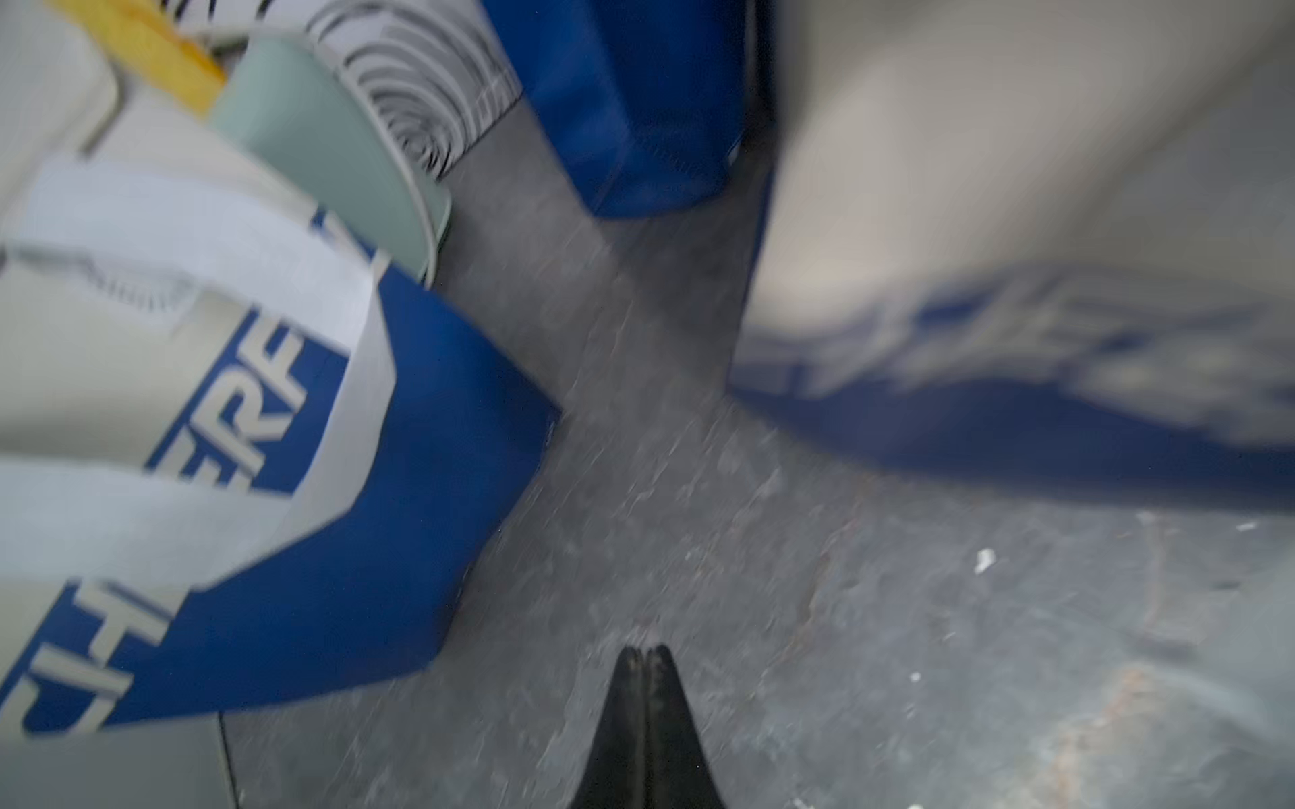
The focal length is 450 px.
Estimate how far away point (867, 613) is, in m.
0.239
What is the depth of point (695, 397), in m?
0.303
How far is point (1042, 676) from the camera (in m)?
0.211
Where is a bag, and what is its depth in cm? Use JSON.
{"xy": [631, 71], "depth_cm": 26.5}
